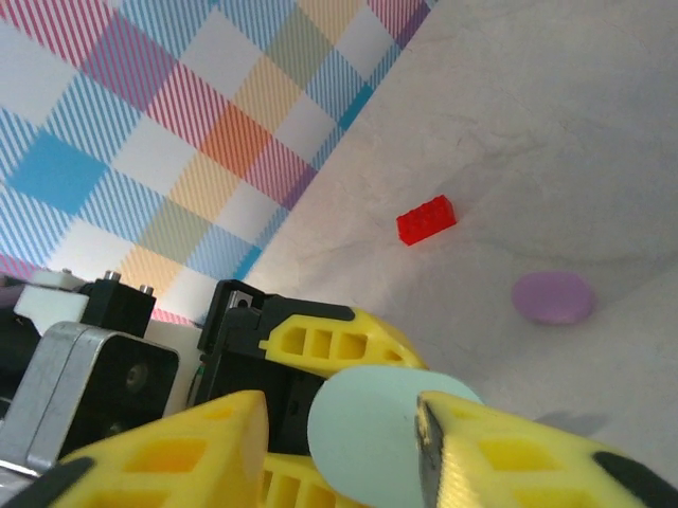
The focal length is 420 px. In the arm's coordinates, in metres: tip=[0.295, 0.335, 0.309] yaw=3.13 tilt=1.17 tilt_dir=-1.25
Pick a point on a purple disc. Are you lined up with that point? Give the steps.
Purple disc: pixel (553, 297)
Where the gripper would land if lowered vertically: (416, 436)
Error right in the image ≈ 0.016 m
Error up in the image ≈ 0.137 m
Image right, in the arm's axes = (cos(yaw), sin(yaw)) = (cos(3.13), sin(3.13)) = (-1.000, 0.012)
Image up, in the arm's axes = (-sin(yaw), cos(yaw)) = (-0.012, -1.000)
Move = error right * image right + error up * image up = 0.016 * (-1.000, 0.012) + 0.137 * (-0.012, -1.000) = (-0.018, -0.137) m
New position = tip + move = (0.295, 0.335) + (-0.018, -0.137) = (0.277, 0.198) m
Distance to move = sqrt((-0.018)^2 + (-0.137)^2) = 0.138 m
Lined up (within 0.02 m)? 0.138 >= 0.02, so no
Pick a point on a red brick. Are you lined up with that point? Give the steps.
Red brick: pixel (426, 220)
Where the gripper would land if lowered vertically: (416, 436)
Error right in the image ≈ -0.081 m, ignoring height (the point only appears right of the landing spot because of the viewpoint)
Error up in the image ≈ 0.269 m
Image right, in the arm's axes = (cos(yaw), sin(yaw)) = (cos(3.13), sin(3.13)) = (-1.000, 0.012)
Image up, in the arm's axes = (-sin(yaw), cos(yaw)) = (-0.012, -1.000)
Move = error right * image right + error up * image up = -0.081 * (-1.000, 0.012) + 0.269 * (-0.012, -1.000) = (0.078, -0.270) m
New position = tip + move = (0.295, 0.335) + (0.078, -0.270) = (0.373, 0.065) m
Distance to move = sqrt(0.078^2 + (-0.270)^2) = 0.281 m
Lined up (within 0.02 m)? 0.281 >= 0.02, so no
